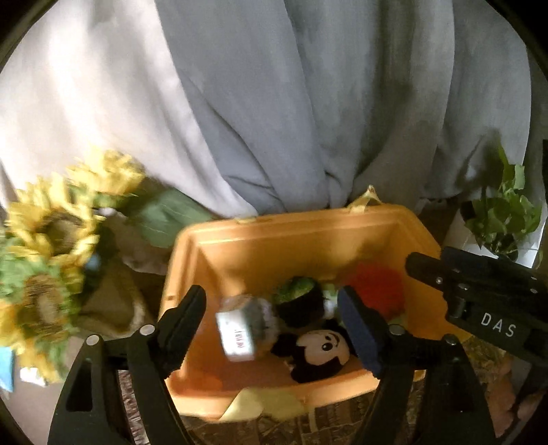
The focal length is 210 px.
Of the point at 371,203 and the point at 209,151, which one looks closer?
the point at 371,203

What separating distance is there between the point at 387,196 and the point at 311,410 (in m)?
0.26

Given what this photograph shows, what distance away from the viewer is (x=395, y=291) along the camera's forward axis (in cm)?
21.4

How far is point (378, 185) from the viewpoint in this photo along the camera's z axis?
24.1 cm

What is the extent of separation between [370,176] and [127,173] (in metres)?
0.28

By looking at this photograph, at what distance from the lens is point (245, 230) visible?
23.4 centimetres

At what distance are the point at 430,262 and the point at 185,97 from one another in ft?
1.08

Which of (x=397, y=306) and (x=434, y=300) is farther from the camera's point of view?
(x=397, y=306)

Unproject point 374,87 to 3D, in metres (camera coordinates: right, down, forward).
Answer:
(0.122, -0.171, 0.183)

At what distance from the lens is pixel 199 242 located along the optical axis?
0.23m

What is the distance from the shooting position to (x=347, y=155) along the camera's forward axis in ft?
0.80

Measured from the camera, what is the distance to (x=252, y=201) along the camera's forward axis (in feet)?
1.18

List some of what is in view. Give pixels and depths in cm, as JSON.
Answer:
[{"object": "grey tagged plush", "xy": [245, 325], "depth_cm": 16.8}, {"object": "black-and-white mouse plush", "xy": [320, 353], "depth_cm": 19.0}]

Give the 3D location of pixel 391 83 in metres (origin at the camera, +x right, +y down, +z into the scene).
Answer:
(0.136, -0.170, 0.164)

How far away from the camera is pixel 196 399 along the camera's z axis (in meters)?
0.10

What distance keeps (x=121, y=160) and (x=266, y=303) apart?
0.24 meters

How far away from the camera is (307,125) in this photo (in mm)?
192

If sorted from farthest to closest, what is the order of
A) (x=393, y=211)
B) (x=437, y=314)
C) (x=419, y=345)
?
(x=393, y=211), (x=437, y=314), (x=419, y=345)
